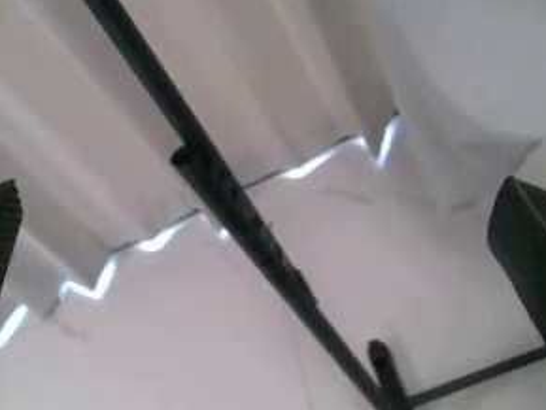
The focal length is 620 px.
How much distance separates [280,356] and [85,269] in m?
0.60

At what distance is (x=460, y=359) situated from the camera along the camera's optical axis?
1.11 metres

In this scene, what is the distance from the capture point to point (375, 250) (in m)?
1.33

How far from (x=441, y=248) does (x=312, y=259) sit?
276 mm

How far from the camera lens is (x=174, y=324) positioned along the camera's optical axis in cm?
143.3

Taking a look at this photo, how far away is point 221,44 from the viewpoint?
4.133 ft

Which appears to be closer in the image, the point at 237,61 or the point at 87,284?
the point at 237,61

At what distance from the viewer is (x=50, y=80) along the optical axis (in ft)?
3.96

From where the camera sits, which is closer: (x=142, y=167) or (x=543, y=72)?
(x=543, y=72)

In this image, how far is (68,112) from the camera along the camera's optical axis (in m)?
1.27

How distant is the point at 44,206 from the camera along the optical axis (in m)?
1.44

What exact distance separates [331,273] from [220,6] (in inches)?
23.59

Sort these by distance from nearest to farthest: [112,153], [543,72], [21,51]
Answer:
[543,72], [21,51], [112,153]

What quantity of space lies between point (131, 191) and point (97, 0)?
3.630 feet

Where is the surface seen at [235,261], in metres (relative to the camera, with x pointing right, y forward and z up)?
(-0.094, 1.479, -0.137)

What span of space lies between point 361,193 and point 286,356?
0.42 m

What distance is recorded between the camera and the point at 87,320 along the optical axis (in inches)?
61.07

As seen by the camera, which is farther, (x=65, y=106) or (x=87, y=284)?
(x=87, y=284)

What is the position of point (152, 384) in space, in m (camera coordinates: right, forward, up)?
(-0.271, 1.343, -0.401)

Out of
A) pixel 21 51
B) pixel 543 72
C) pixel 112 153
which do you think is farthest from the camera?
pixel 112 153

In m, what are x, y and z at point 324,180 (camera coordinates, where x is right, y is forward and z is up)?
(0.121, 1.527, 0.060)

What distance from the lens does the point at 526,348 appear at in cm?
108.4

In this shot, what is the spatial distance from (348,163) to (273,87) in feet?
0.96
